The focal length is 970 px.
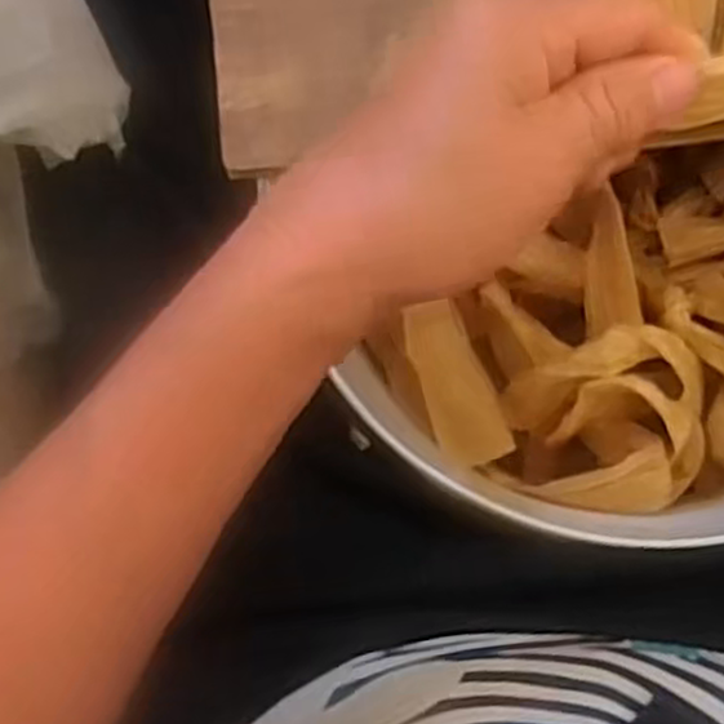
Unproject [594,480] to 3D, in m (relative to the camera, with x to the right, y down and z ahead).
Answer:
(0.099, 0.050, 0.414)

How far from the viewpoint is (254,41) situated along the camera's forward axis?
0.371m

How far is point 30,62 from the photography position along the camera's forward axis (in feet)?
1.007

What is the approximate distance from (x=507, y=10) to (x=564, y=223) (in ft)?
0.642

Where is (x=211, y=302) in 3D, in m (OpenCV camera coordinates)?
(-0.038, -0.015, 0.246)

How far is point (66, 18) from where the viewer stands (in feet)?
1.099

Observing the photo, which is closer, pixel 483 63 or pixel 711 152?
pixel 483 63

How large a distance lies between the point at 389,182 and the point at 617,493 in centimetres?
23.0

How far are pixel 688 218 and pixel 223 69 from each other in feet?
0.704

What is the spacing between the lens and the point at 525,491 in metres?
0.424

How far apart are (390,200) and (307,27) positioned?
16.8cm

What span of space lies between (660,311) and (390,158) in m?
0.221

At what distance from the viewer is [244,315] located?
0.790 ft

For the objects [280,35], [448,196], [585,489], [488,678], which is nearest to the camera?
[448,196]

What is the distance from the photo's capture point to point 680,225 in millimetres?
433

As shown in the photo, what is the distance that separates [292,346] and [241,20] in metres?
0.183

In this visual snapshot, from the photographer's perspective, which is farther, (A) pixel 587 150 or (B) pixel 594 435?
(B) pixel 594 435

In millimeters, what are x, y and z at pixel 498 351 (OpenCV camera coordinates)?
(66, -5, 466)

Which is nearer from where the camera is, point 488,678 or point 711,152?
point 488,678

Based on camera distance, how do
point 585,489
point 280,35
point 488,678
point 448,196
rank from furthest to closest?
point 585,489 → point 280,35 → point 488,678 → point 448,196

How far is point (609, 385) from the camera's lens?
0.399 m

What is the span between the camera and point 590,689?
29.5 cm

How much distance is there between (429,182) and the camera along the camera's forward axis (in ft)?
0.757
